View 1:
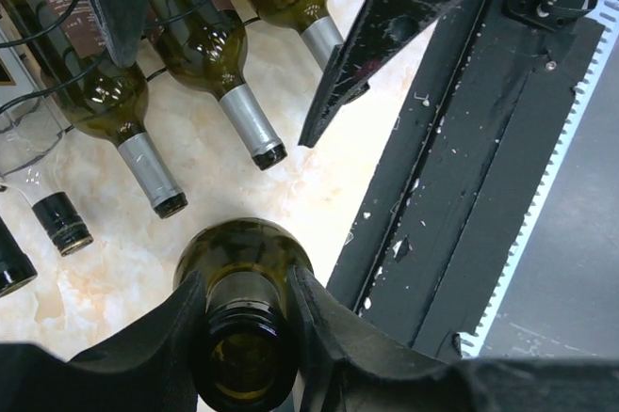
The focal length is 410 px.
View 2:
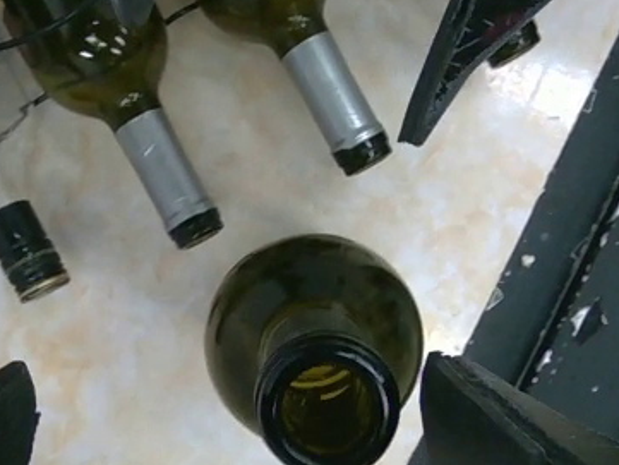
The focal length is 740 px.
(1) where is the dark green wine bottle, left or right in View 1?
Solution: left
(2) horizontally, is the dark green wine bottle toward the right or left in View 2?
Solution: left
